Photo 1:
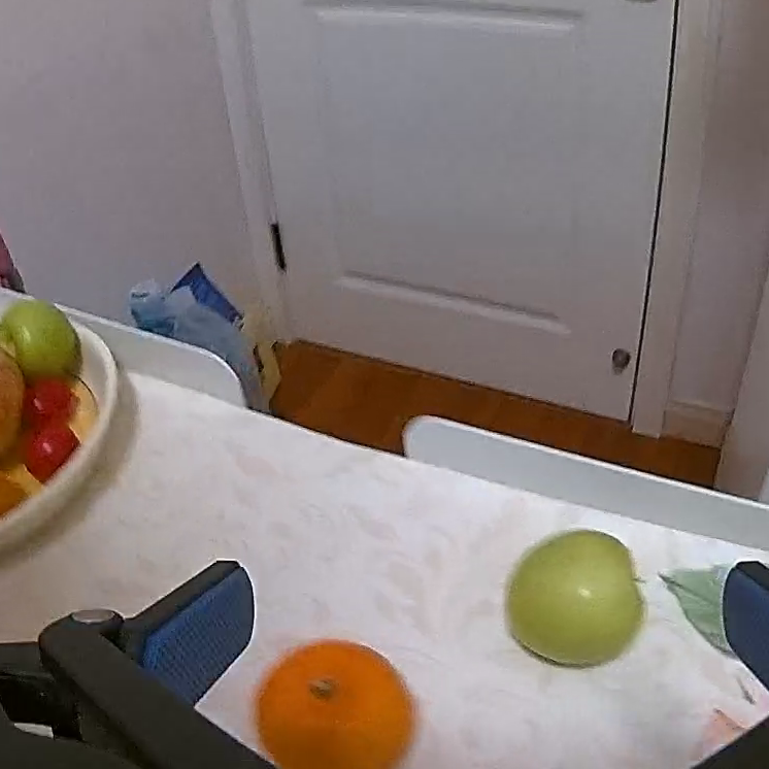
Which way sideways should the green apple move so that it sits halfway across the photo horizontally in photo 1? left
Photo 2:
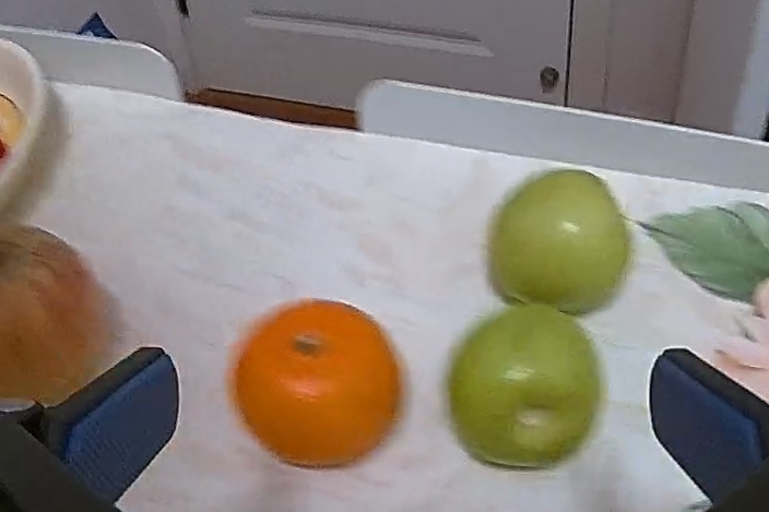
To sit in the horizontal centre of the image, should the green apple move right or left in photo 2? left
